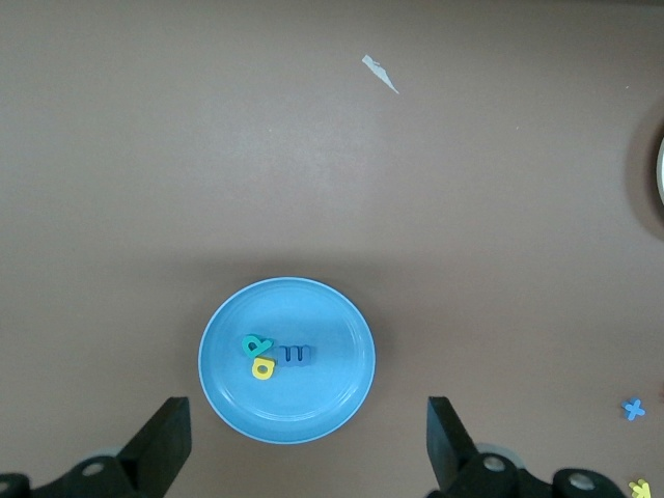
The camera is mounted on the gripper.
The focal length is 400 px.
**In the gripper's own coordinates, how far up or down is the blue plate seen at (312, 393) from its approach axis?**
131 mm down

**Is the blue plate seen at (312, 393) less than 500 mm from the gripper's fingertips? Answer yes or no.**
yes

